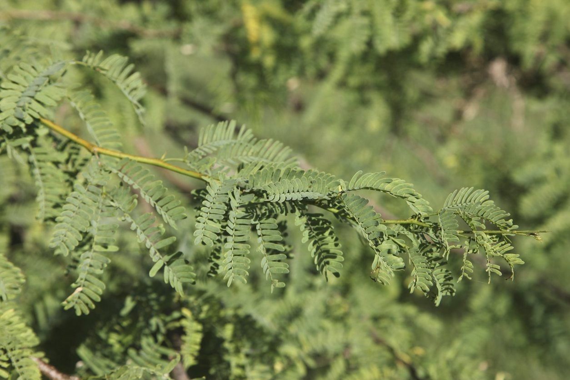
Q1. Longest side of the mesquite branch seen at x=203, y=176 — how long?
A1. My estimate is 27.0 cm.

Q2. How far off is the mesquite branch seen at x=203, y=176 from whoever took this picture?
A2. 37.5 cm.

